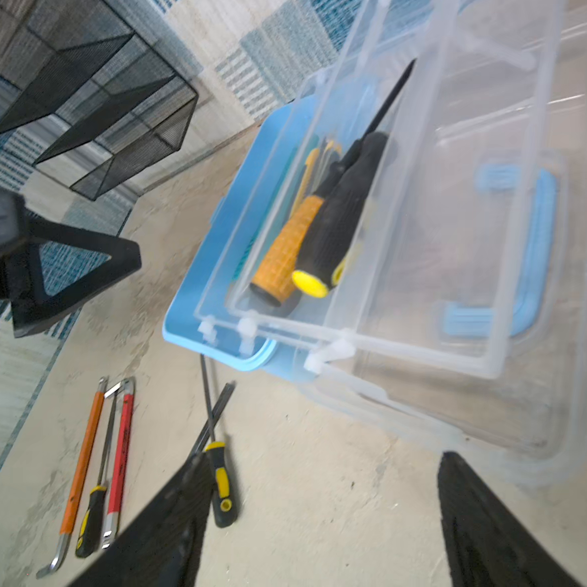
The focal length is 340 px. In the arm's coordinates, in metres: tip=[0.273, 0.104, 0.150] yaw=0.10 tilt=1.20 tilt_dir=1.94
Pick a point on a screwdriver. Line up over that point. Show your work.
Screwdriver: at (224, 510)
Going straight down, the gripper lands at: (460, 513)
Gap right in the picture ~ -0.173 m
Gap up in the picture ~ 0.010 m
Picture right, in the arm's axes = (cos(yaw), sin(yaw)) = (cos(0.10), sin(0.10)) = (0.995, 0.100)
Picture up, in the arm's axes = (-sin(yaw), cos(yaw)) = (-0.100, 0.995)
Move = gap right * picture right + gap up * picture up = -0.173 * (0.995, 0.100) + 0.010 * (-0.100, 0.995) = (-0.173, -0.007) m
Target = tip + move = (0.273, 0.104) + (-0.173, -0.007) = (0.100, 0.097) m
Length of the move = sqrt((-0.173)**2 + (-0.007)**2) = 0.173 m
Lined up before moving (within 0.02 m)? 0.173 >= 0.02, so no
